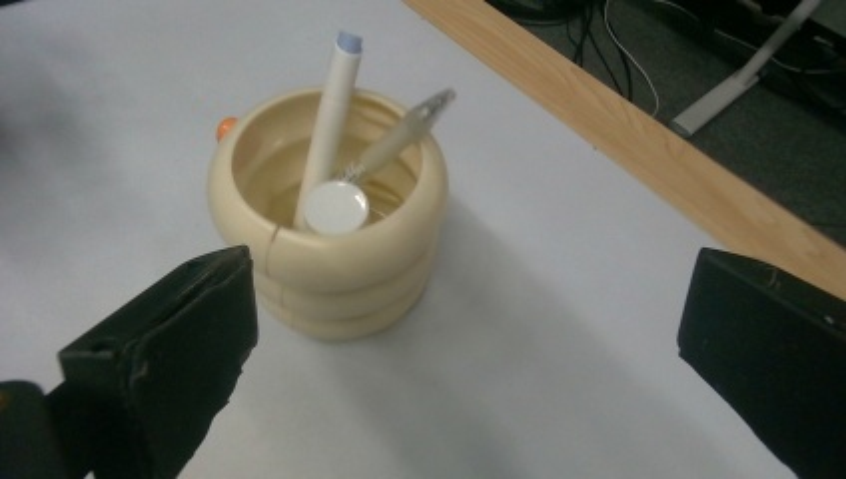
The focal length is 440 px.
Prompt: open gripper how much for the round white cap?
a) 2.5 centimetres b) 3.5 centimetres
Response: a)

Prompt: Could you estimate how far the white pen at (340, 88) is from the camera?
a) 18.7 centimetres b) 8.7 centimetres
Response: a)

